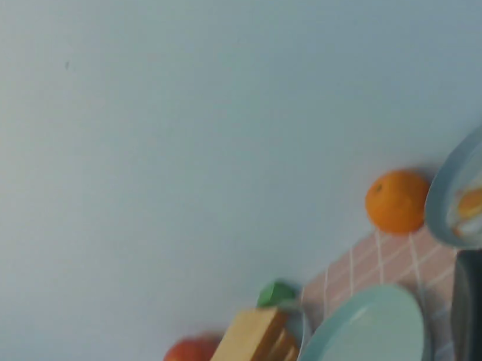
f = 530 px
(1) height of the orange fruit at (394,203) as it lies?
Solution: The orange fruit at (394,203) rises 0.062 m from the table.
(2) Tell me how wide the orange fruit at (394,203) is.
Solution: Side to side, the width of the orange fruit at (394,203) is about 0.065 m.
